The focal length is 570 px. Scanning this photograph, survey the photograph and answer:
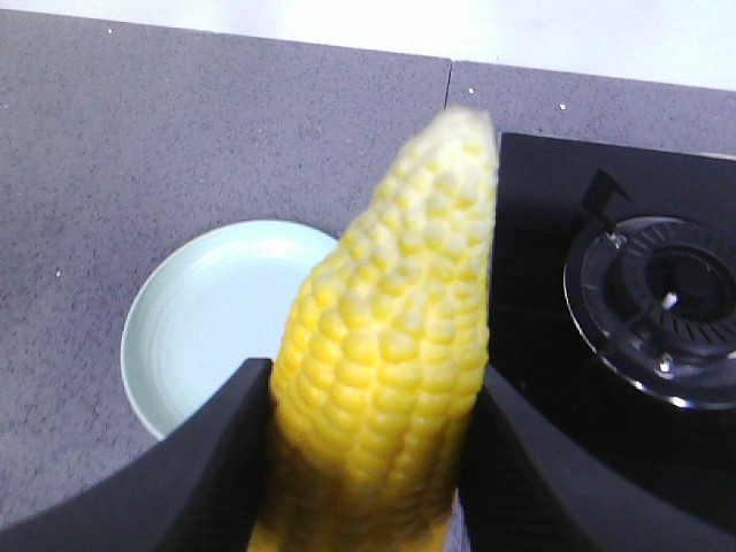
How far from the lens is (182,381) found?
43.6 centimetres

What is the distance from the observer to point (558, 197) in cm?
53.3

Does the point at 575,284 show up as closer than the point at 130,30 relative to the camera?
Yes

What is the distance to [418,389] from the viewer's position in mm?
94

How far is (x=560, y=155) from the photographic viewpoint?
1.839 ft

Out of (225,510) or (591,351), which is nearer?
(225,510)

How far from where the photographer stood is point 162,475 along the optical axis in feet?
0.241

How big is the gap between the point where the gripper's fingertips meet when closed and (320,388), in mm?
27

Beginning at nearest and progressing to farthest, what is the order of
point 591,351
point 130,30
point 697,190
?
point 591,351 → point 697,190 → point 130,30

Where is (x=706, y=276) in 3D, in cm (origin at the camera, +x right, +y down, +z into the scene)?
(26.4, 1.4, 44.6)

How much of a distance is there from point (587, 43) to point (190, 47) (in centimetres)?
44.4

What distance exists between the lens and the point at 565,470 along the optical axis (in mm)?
77

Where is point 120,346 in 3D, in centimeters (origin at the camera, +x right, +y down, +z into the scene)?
(-19.9, 7.0, 45.9)

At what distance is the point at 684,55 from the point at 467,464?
0.635 meters

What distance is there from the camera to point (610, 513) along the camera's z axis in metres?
0.066

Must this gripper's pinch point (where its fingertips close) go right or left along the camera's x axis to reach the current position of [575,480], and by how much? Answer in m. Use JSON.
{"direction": "right", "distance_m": 0.027}

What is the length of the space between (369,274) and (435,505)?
4.5cm

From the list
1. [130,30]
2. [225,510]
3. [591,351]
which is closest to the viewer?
[225,510]

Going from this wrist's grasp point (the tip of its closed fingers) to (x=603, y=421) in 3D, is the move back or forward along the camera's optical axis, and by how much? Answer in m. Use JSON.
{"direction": "forward", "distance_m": 0.299}

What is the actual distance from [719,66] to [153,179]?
0.592m

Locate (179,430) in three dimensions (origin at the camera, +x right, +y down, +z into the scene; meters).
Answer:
(-0.028, 0.026, 0.086)

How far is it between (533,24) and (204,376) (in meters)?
0.482

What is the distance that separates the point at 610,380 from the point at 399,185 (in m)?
0.397

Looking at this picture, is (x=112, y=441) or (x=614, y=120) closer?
(x=112, y=441)

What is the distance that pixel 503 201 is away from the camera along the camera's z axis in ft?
1.740

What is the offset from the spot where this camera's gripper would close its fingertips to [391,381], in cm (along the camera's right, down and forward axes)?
(0.4, -1.0, -2.8)

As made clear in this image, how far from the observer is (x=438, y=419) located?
0.097m
